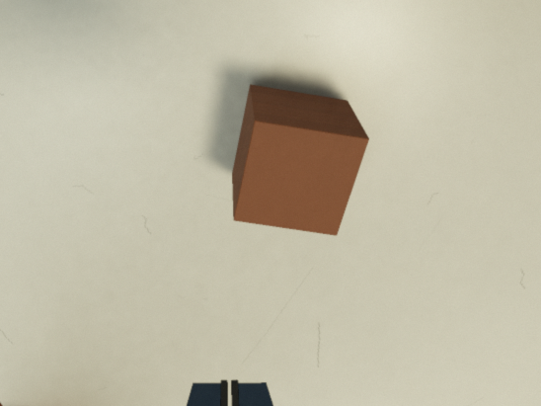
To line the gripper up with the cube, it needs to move 1.2 in to the right.
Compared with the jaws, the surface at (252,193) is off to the right.
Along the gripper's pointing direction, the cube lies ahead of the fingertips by 5.2 in.
